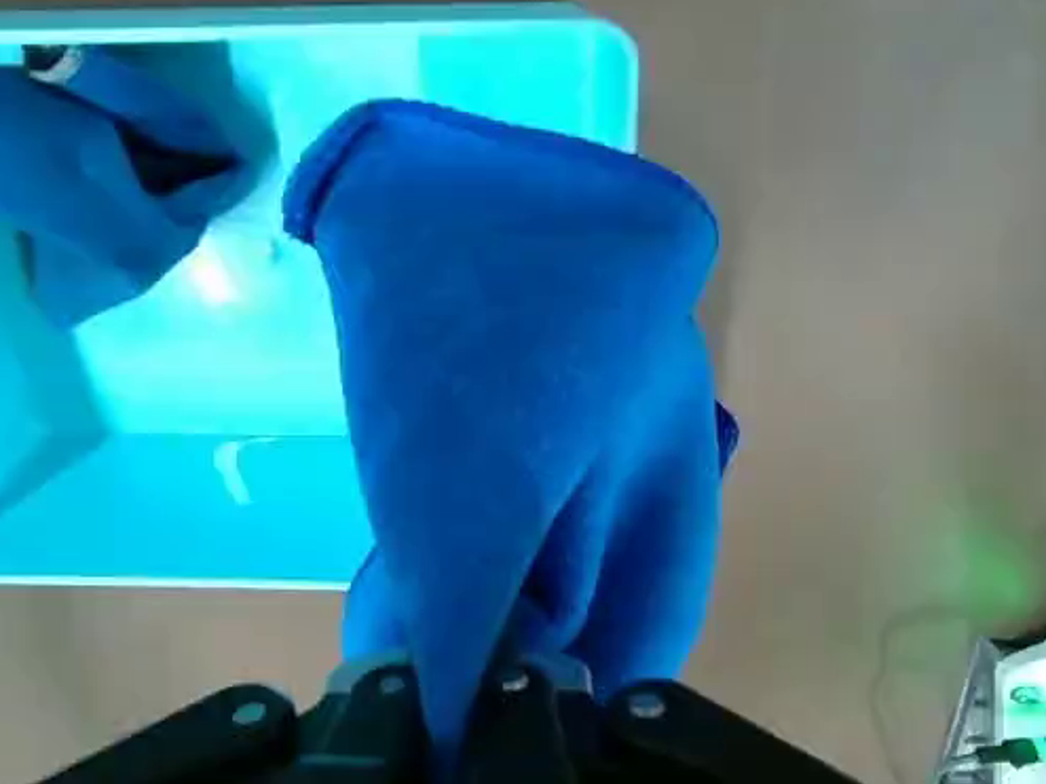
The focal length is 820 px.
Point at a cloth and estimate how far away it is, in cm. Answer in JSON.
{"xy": [516, 271], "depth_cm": 13.6}
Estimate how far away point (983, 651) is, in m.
0.51
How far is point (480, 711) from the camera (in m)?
0.10
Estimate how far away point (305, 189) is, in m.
0.16
